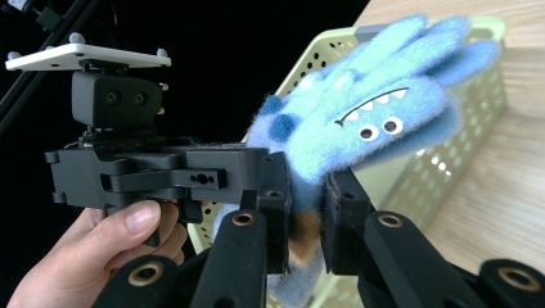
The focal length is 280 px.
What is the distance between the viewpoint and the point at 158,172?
127 mm

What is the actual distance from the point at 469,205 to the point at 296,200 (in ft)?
0.656

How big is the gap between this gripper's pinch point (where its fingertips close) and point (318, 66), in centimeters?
28.1

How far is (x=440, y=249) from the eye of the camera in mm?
219

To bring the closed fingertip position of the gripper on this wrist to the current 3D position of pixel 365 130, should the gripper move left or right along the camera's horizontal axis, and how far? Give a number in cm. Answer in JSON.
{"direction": "right", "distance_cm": 1.8}

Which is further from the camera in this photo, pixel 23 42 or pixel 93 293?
pixel 23 42

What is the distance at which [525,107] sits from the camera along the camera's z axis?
22.8cm

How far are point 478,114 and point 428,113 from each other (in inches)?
7.15

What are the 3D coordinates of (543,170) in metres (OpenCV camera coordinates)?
(0.195, 0.012, 0.200)

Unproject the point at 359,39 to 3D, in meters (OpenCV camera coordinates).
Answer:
(0.095, -0.125, 0.303)

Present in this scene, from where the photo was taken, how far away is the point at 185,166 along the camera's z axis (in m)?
0.132

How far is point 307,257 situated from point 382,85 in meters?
0.059

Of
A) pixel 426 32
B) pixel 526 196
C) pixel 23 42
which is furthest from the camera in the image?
pixel 23 42

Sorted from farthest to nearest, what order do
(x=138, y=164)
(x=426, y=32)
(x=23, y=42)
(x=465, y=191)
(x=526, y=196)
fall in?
(x=23, y=42)
(x=465, y=191)
(x=526, y=196)
(x=138, y=164)
(x=426, y=32)

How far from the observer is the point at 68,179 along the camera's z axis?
14.4cm

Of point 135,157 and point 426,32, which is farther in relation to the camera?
point 135,157

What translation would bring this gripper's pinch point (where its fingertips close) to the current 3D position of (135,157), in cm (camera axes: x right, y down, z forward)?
(-7.4, -0.5, 2.1)

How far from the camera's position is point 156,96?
0.615 feet

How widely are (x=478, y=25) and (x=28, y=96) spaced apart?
858 millimetres

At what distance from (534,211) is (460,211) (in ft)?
0.141

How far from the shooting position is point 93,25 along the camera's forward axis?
2.318 feet

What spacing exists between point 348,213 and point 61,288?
0.158m

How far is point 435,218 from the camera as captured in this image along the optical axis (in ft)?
0.761

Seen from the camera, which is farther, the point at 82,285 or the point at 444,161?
the point at 444,161

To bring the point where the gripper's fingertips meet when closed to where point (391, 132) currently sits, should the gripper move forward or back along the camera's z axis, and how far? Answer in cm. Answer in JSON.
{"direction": "back", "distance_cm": 3.4}

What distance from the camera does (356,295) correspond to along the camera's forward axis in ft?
0.683

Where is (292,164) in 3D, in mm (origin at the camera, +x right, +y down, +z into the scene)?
(7, 4, 93)
